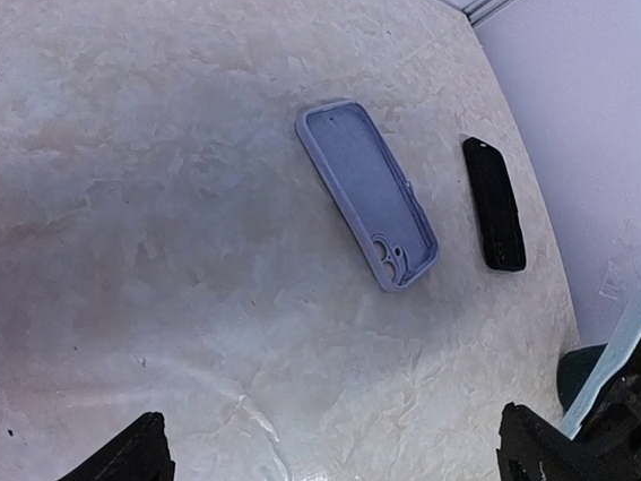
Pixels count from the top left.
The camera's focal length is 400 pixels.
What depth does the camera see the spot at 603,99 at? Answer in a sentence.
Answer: The camera's distance to the spot at 603,99 comes out to 0.483 meters.
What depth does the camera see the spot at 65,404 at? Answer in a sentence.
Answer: The camera's distance to the spot at 65,404 comes out to 0.159 meters.
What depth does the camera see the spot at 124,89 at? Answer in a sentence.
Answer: The camera's distance to the spot at 124,89 comes out to 0.220 meters.
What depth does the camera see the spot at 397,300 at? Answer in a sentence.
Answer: The camera's distance to the spot at 397,300 comes out to 0.299 meters.
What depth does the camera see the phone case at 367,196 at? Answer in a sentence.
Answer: The camera's distance to the phone case at 367,196 comes out to 0.306 meters.
